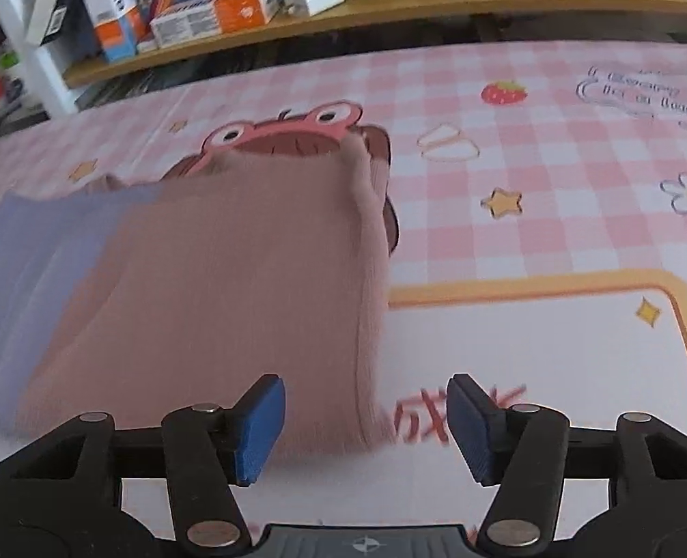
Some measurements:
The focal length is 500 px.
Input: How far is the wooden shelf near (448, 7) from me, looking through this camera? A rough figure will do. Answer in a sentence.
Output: Relative to the camera, the wooden shelf near (448, 7) sits at a depth of 46cm.
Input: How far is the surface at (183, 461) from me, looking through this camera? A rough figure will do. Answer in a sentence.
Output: Relative to the camera, the surface at (183, 461) sits at a depth of 8cm.
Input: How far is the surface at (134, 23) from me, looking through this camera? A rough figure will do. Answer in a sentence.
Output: Relative to the camera, the surface at (134, 23) sits at a depth of 56cm.
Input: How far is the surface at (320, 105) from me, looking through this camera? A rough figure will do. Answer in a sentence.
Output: Relative to the camera, the surface at (320, 105) sits at a depth of 43cm.
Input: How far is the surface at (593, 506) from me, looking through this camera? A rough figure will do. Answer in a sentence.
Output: Relative to the camera, the surface at (593, 506) sits at a depth of 17cm.
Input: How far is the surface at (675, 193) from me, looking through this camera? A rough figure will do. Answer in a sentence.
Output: Relative to the camera, the surface at (675, 193) sits at a depth of 27cm.
